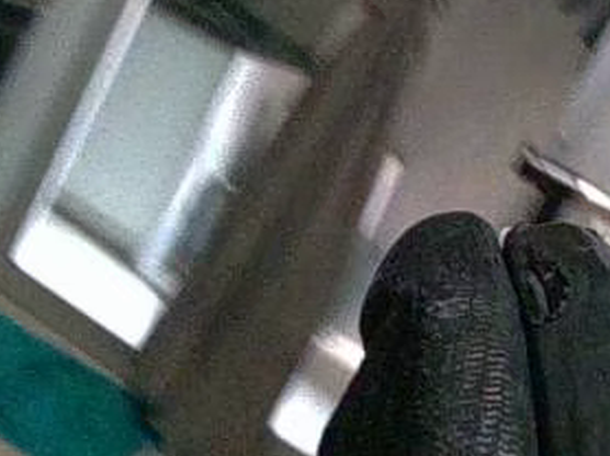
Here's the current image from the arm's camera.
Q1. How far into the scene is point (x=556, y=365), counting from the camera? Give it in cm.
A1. Approximately 6.7cm.

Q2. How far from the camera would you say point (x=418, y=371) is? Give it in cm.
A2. The depth is 6.5cm.

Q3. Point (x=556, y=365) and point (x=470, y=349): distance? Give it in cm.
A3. Approximately 0.7cm.

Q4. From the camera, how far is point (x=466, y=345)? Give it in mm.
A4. Close to 66mm.

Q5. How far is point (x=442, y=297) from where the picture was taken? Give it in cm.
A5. The camera is 7.1cm from point (x=442, y=297).

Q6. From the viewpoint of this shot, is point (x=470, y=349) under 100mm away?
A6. Yes.

